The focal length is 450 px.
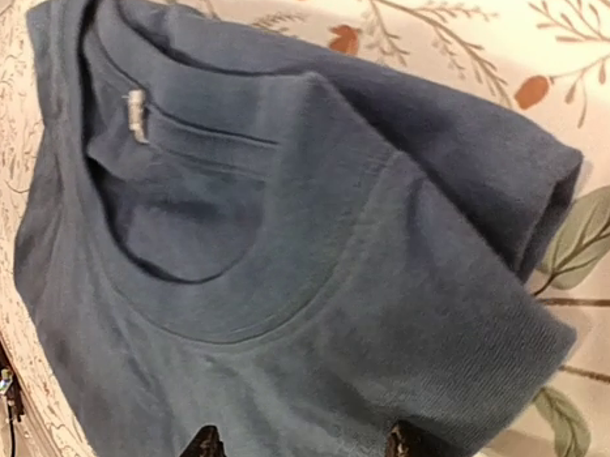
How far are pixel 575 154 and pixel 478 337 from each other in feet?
0.139

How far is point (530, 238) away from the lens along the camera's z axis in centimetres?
8.5

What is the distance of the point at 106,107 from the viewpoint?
0.173m

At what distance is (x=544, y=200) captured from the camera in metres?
0.080

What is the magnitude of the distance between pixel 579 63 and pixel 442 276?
5.3 centimetres

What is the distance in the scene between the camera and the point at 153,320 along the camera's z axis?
16.6 cm

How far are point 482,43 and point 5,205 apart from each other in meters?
0.466

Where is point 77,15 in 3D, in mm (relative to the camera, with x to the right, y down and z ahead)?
(-106, -99, 173)

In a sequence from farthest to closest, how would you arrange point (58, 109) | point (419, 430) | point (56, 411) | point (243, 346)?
point (56, 411), point (58, 109), point (243, 346), point (419, 430)

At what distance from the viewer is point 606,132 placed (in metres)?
0.073

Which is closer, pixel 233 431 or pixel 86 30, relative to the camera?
pixel 233 431

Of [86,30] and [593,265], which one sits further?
[86,30]

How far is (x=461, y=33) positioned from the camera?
91mm

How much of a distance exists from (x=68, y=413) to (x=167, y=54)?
1.015ft

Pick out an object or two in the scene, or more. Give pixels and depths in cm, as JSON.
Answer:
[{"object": "collar", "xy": [269, 297], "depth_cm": 11.9}]

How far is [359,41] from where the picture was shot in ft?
0.358

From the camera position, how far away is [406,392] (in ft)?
0.320

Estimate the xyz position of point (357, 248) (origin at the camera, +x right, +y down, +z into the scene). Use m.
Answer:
(0.012, 0.005, 0.100)
